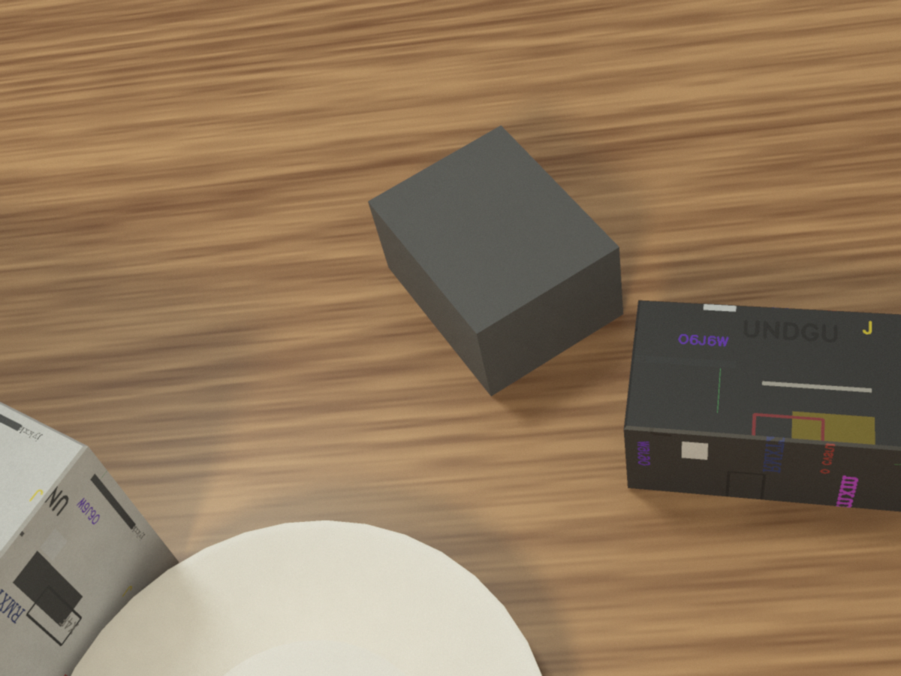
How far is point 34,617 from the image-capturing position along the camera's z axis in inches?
13.07

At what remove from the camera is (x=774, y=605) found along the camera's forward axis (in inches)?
13.85

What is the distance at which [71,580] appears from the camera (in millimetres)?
341

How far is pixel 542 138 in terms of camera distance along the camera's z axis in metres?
0.465

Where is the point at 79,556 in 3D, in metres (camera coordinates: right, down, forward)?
(-0.101, 0.060, 0.340)

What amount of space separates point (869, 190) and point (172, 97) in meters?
0.273

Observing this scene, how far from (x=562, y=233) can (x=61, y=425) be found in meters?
0.181

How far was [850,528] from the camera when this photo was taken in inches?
14.22

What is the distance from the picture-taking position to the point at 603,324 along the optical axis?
0.412 meters

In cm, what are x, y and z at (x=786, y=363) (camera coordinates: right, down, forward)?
(9.5, 0.7, 35.2)

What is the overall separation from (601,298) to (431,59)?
149 mm

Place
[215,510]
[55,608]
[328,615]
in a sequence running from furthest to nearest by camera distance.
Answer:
[215,510] → [328,615] → [55,608]

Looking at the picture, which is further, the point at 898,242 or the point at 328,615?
the point at 898,242

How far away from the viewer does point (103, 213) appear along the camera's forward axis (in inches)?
18.75

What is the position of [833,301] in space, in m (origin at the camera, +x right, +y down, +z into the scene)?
(0.124, -0.012, 0.405)

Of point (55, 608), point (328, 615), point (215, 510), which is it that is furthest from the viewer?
point (215, 510)

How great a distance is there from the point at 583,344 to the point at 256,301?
11.7cm

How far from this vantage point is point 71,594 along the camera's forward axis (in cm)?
34.3

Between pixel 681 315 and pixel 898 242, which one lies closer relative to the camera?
pixel 681 315

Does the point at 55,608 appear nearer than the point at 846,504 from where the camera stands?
Yes

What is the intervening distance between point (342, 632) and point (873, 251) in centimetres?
21.2

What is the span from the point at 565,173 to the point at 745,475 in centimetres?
14.4

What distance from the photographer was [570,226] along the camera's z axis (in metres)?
0.393
